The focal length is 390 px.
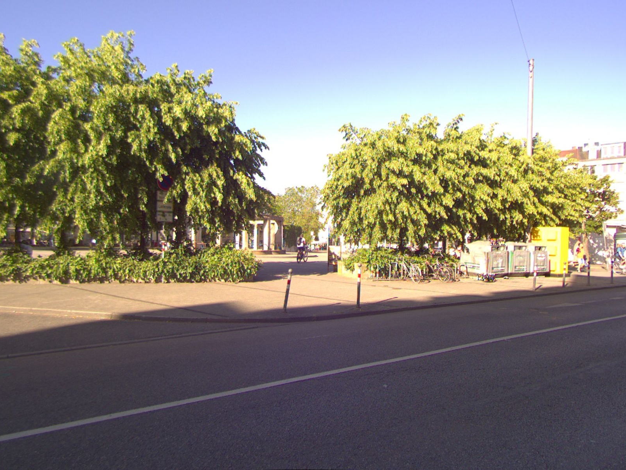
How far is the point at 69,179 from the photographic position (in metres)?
11.8

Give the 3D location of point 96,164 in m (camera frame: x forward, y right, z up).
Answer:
(11.42, -6.48, 2.03)

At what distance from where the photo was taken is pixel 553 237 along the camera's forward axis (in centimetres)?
1979

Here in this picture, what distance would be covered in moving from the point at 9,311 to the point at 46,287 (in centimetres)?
294

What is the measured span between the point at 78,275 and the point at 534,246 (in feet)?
64.1

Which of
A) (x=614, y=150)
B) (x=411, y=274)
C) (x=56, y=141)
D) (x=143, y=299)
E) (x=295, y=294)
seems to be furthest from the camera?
(x=614, y=150)

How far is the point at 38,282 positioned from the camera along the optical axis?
12.0m

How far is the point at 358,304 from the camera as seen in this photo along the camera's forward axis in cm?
982

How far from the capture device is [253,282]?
1320 cm

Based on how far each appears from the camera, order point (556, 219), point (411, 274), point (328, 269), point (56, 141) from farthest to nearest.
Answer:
point (556, 219) > point (328, 269) > point (411, 274) > point (56, 141)

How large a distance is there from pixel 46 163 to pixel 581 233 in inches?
1422

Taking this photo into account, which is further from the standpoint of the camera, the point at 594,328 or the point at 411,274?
the point at 411,274

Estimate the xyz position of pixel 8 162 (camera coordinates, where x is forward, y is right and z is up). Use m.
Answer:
(11.38, -9.13, 2.08)

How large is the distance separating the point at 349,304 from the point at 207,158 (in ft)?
24.6

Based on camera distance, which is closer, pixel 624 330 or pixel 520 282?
pixel 624 330

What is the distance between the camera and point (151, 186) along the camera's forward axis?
15481 mm

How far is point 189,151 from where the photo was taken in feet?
44.3

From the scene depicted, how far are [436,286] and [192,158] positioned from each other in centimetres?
953

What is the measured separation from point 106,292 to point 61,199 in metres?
4.00

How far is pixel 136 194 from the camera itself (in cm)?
1255

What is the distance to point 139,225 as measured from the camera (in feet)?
46.4

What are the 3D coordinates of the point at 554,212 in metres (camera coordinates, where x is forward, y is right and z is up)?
(20.88, 12.93, 1.17)

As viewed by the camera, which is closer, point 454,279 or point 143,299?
point 143,299
